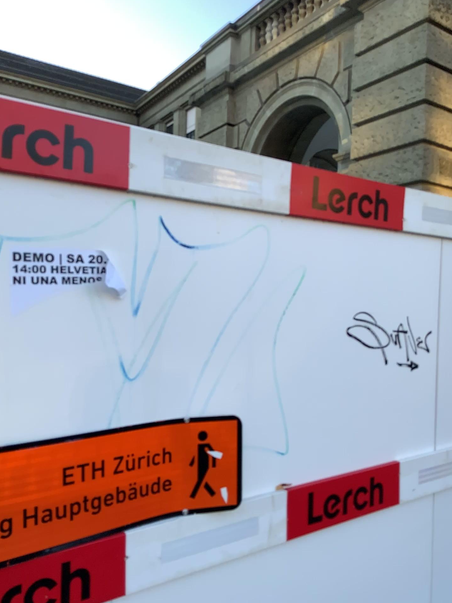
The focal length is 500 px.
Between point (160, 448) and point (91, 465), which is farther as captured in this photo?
point (160, 448)

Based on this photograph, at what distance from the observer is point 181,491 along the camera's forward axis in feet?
4.17

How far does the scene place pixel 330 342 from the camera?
1597 millimetres

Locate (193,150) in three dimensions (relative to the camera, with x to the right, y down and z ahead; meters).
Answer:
(-0.09, -0.40, 1.30)

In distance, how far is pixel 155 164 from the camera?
1240 mm

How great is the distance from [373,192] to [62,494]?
1.30 m

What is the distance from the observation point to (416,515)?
6.08 ft

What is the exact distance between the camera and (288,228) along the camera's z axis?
1.48 meters

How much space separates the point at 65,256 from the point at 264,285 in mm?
572

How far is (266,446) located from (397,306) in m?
0.72

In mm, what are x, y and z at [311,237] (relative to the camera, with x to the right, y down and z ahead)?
(267, -198, 1539)

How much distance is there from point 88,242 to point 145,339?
27cm

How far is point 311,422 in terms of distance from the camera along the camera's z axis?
1.55m

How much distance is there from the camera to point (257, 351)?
4.66 ft

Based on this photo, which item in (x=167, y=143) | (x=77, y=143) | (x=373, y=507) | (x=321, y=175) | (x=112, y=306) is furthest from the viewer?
(x=373, y=507)

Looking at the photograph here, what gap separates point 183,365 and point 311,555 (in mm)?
770

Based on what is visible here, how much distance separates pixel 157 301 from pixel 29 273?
0.32 m

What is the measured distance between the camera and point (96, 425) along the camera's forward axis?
117 centimetres

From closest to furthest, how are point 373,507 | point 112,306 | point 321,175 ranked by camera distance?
point 112,306 → point 321,175 → point 373,507

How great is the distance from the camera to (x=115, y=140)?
3.84ft

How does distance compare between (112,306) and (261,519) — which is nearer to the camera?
(112,306)

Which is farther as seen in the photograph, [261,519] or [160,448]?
[261,519]

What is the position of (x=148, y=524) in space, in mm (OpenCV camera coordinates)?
(-192, 550, 1228)
